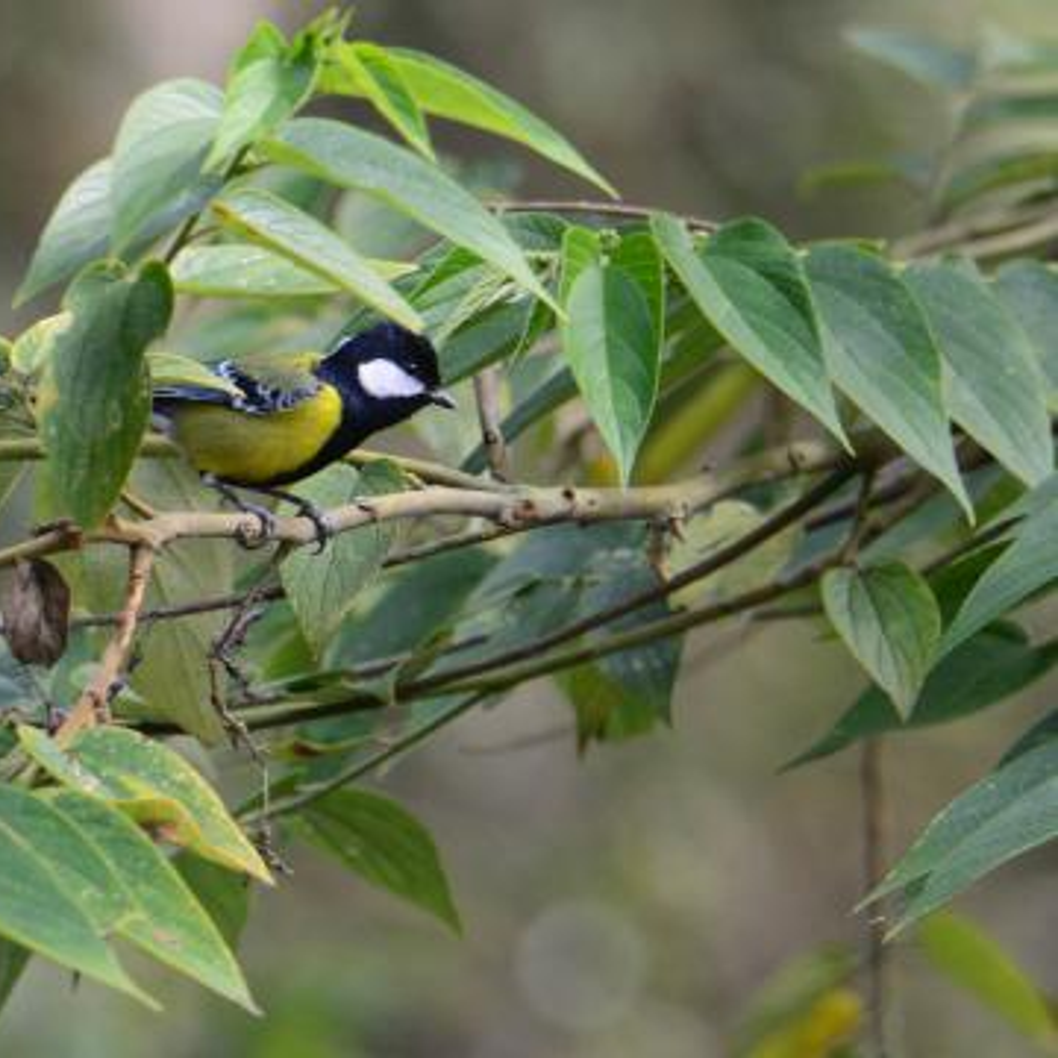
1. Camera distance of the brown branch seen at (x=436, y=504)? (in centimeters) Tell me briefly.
About 92.8cm from the camera.
